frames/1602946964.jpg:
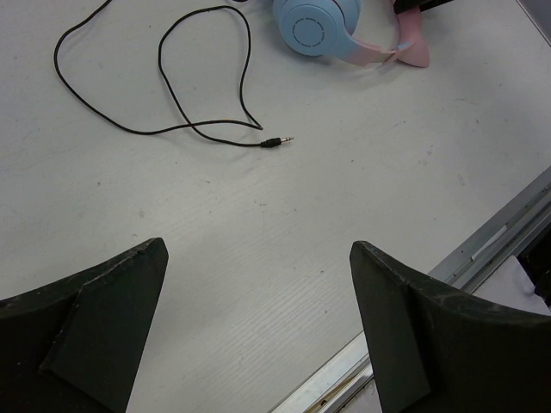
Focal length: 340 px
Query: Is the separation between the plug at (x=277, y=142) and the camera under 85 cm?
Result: Yes.
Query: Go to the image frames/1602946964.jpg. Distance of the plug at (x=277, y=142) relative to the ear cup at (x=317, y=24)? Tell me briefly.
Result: Roughly 12.2 cm.
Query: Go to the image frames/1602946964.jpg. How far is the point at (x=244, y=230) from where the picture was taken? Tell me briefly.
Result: It's roughly 31.7 cm from the lens.
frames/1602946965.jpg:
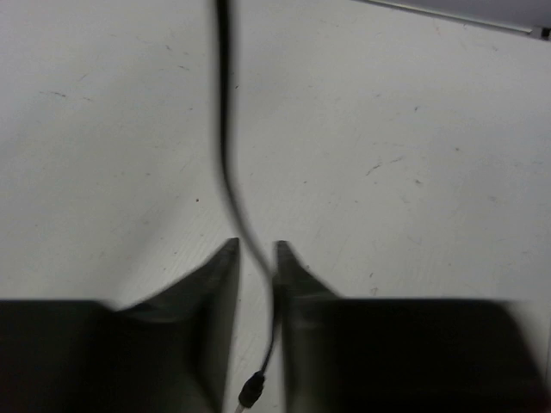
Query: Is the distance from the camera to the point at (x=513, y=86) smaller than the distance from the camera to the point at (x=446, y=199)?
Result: No.
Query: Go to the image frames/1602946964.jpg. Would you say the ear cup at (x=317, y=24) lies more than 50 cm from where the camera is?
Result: No.
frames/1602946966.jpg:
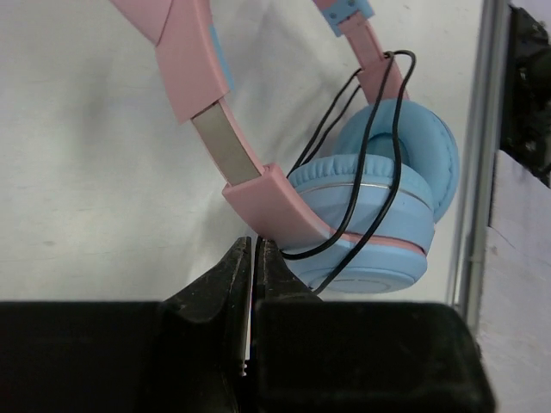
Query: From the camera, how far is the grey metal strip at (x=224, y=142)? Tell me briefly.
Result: Roughly 12.2 cm.
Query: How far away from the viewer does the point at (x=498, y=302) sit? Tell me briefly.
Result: It's about 32.0 cm away.
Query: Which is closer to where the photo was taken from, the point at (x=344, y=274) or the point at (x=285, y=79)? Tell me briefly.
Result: The point at (x=344, y=274) sits closer.
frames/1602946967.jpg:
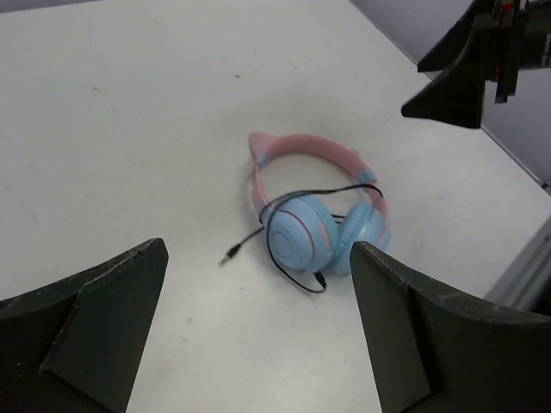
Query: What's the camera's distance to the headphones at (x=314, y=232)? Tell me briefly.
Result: Maybe 35.1 cm.
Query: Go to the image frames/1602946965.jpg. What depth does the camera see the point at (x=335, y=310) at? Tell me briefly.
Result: 3.4 cm.
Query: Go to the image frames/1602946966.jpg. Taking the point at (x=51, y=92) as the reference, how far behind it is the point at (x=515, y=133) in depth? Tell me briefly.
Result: Approximately 19.3 cm.
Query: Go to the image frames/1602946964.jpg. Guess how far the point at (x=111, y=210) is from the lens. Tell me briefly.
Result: The depth is 28.9 cm.
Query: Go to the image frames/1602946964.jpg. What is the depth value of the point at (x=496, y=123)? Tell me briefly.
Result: About 44.6 cm from the camera.
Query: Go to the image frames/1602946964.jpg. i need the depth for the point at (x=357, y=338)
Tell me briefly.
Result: Looks like 32.2 cm.
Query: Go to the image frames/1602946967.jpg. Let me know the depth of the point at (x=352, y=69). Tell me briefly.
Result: It's roughly 61.8 cm from the lens.
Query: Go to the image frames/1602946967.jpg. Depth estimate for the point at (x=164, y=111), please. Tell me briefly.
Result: Its depth is about 45.7 cm.
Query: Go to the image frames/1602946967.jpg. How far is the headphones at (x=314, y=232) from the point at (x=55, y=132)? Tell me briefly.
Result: Best guess: 32.6 cm.
